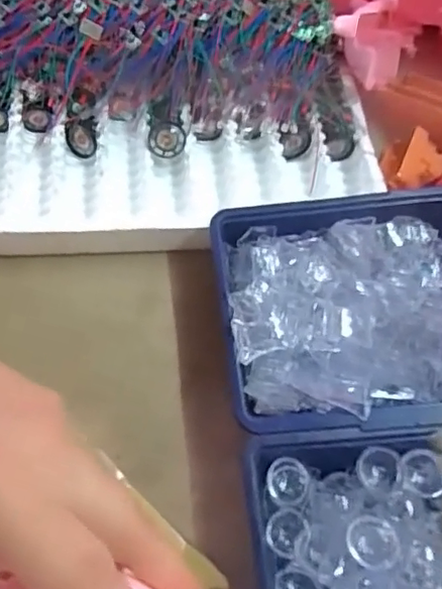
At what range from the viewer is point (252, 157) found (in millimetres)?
466

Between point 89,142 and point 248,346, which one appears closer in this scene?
point 248,346

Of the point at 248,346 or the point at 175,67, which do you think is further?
the point at 175,67

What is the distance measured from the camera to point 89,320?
1.350 feet

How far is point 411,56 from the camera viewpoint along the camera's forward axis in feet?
1.771

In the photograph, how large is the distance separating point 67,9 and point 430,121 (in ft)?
0.985

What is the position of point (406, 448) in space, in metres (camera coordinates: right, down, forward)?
(0.100, 0.082, 0.350)

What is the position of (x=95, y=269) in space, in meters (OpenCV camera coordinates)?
(-0.093, -0.019, 0.420)

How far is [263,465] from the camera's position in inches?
13.93

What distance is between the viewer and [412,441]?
1.143ft

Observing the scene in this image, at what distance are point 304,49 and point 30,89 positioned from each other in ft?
0.721

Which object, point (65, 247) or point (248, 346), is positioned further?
point (65, 247)

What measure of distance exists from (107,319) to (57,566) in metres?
0.266

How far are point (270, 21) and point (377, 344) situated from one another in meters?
0.265

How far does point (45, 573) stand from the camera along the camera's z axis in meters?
0.155

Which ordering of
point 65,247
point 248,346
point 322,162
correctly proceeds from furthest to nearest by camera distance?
point 322,162
point 65,247
point 248,346

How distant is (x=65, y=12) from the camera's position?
428 millimetres

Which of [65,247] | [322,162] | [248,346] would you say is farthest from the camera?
[322,162]

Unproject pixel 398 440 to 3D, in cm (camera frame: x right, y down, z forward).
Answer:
(9.4, 7.7, 34.5)

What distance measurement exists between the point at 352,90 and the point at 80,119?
221mm

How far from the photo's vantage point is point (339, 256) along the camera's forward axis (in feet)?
1.261

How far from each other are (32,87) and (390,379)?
0.324m

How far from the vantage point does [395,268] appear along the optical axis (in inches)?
14.98
